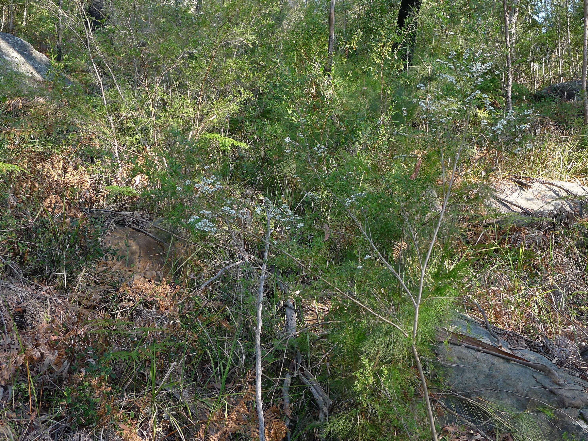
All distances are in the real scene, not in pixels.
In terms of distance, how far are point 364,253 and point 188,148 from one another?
1653 mm

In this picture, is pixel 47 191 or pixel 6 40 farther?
pixel 6 40

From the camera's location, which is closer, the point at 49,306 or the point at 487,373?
the point at 487,373

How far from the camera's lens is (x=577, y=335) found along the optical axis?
142 inches

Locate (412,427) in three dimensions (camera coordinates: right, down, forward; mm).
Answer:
(575, 1004, 2299)

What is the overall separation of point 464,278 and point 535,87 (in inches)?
343

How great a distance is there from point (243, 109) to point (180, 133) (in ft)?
7.38

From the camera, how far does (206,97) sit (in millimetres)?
5844

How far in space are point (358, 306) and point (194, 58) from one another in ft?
14.0

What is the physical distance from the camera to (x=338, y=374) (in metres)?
2.86

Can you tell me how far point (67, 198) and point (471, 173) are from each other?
3.50 meters

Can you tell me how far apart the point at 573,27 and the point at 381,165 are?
10596 millimetres

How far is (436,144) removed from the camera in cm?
325

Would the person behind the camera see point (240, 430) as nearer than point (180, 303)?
Yes

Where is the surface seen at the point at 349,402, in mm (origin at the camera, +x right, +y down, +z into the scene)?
(323, 1049, 2758)

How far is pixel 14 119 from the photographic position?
5.72 m

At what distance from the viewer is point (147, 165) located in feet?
11.8

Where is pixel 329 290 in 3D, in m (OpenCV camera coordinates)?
(0.21, 0.41, 2.77)

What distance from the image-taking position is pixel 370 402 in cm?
244

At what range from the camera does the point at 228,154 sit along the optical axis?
5.13 m

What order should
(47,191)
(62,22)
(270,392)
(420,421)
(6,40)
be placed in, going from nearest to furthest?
(420,421) → (270,392) → (47,191) → (62,22) → (6,40)

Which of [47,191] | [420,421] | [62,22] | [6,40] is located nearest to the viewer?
[420,421]

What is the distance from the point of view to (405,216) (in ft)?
8.90
